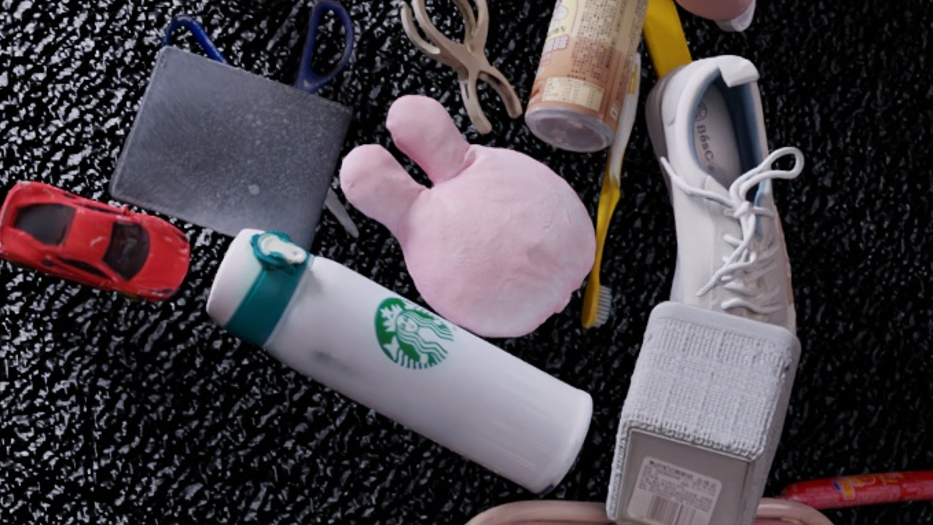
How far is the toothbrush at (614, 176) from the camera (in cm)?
81.5
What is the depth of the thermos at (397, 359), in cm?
71.8
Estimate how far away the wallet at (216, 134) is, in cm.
73.8
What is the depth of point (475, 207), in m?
0.73
